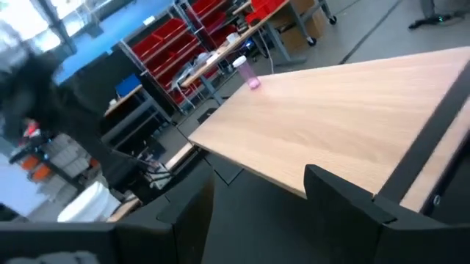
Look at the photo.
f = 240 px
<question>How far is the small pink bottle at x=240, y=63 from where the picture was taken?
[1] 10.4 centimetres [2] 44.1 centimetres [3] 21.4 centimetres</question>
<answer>2</answer>
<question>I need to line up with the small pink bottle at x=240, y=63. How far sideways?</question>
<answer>Left 0.3 centimetres</answer>
